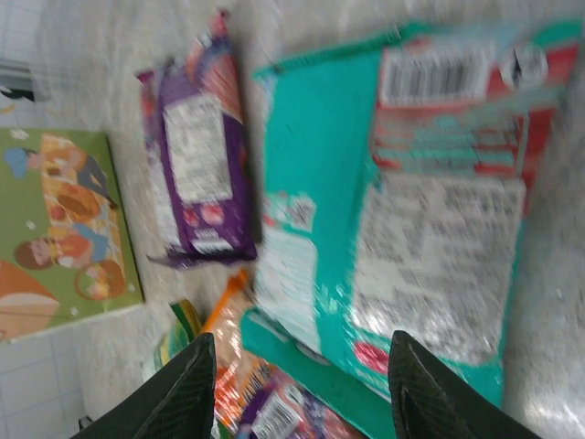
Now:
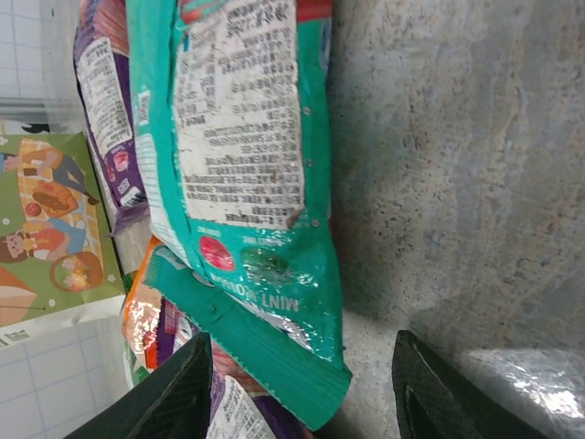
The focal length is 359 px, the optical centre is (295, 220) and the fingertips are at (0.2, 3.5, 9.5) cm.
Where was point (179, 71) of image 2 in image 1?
[369, 207]
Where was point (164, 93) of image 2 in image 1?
[343, 217]
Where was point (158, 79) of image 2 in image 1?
[336, 202]
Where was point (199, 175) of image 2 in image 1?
[382, 299]
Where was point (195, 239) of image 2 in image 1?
[350, 341]
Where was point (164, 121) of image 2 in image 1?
[339, 240]
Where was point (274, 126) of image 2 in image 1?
[483, 290]
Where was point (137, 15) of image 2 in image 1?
[302, 130]
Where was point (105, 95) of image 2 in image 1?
[207, 150]
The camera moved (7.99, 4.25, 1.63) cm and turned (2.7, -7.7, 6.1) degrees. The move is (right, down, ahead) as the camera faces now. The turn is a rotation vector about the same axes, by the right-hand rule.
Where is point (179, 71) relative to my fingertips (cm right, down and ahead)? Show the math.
Same point in image 1: (369, 207)
Lens distortion: small
Corrected for the turn = (369, 207) rotated by (-2.7, 7.7, -6.1) degrees = (420, 213)
Shift in x = 420 - 179 = 241 px
Pixels from centre = 420 - 295 = 125 px
Depth = (focal length · move right - pixels from centre · move ahead) / shift = (359 · 7.99 - 125 · 1.63) / 241 = (2868.41 - 203.75) / 241 = 2664.66 / 241 = 11.1 cm
Right of the camera = (x - centre x) · depth / focal length = (179 - 295) · 11.1 / 359 = -3.6 cm
Down from the camera = (y - centre y) · depth / focal length = (71 - 220) · 11.1 / 359 = -4.6 cm
From the fingertips = (right, down, depth) - fingertips = (-3.6, -4.6, 11.1) - (0.2, 3.5, 9.5) = (-3.8, -8.1, 1.6) cm
If I closed now, would that point be between the fingertips? no
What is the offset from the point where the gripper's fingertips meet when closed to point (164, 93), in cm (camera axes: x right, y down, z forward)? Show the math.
Same point in image 1: (343, 217)
Lens distortion: small
Corrected for the turn = (343, 217) rotated by (-2.7, 7.7, -6.1) degrees = (394, 226)
Shift in x = 394 - 164 = 230 px
Pixels from centre = 394 - 295 = 99 px
Depth = (focal length · move right - pixels from centre · move ahead) / shift = (359 · 7.99 - 99 · 1.63) / 230 = (2868.41 - 161.37) / 230 = 2707.04 / 230 = 11.8 cm
Right of the camera = (x - centre x) · depth / focal length = (164 - 295) · 11.8 / 359 = -4.3 cm
Down from the camera = (y - centre y) · depth / focal length = (93 - 220) · 11.8 / 359 = -4.2 cm
From the fingertips = (right, down, depth) - fingertips = (-4.3, -4.2, 11.8) - (0.2, 3.5, 9.5) = (-4.5, -7.7, 2.3) cm
If I closed now, would that point be between the fingertips? no
